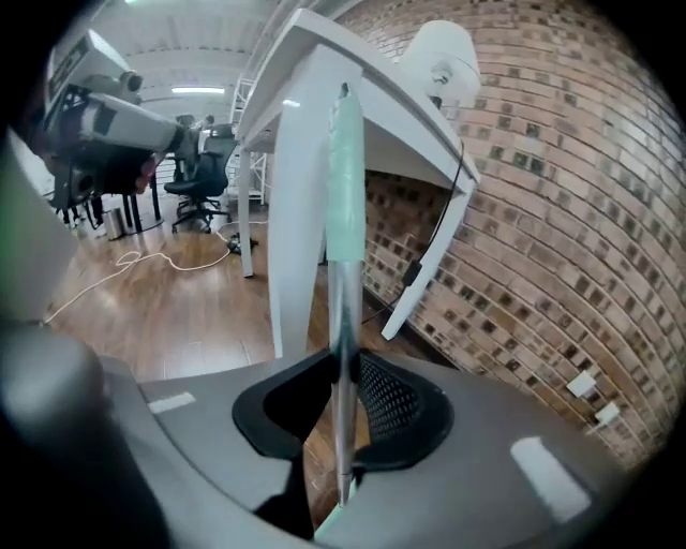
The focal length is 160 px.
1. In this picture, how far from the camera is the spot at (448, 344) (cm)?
~58.6 centimeters
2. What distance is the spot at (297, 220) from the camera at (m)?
~0.154 meters
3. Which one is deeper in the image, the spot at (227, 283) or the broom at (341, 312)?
the spot at (227, 283)
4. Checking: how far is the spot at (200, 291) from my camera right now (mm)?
~702 millimeters
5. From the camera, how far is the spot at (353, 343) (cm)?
~10.0 centimeters
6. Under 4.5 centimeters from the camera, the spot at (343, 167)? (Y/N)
N
